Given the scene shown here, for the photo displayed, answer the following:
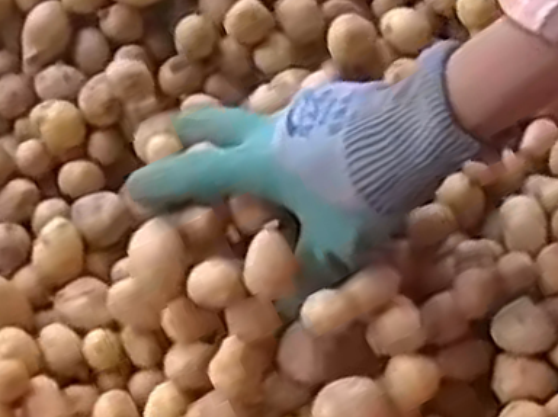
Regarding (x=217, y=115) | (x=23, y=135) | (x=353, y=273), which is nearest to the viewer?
(x=353, y=273)

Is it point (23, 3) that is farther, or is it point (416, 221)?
point (23, 3)

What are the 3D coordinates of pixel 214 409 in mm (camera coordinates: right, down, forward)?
(-34, 106, 546)

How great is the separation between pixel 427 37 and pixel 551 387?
0.23m

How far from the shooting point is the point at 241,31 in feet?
2.10

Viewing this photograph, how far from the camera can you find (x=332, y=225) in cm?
51.4

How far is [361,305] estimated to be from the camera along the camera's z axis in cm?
52.6

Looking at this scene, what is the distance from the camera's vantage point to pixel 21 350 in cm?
57.7

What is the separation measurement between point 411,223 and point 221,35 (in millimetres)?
170

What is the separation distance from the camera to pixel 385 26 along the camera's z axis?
0.63m

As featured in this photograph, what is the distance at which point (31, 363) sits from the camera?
0.58 metres

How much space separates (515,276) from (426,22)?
180 millimetres

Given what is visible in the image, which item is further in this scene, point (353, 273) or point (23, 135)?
point (23, 135)

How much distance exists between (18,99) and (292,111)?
0.21m

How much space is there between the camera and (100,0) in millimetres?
646

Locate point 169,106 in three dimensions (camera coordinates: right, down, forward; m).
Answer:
(-0.067, -0.063, 0.640)

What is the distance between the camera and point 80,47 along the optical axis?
0.65 m

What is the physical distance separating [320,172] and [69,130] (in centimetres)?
19.6

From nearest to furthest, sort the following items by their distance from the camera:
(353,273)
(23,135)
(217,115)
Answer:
(353,273), (217,115), (23,135)

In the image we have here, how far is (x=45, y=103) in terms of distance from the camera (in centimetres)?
63.2

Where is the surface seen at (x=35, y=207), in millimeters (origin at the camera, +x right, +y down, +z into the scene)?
(-146, -1, 633)

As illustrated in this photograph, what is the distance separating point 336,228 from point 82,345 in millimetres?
168
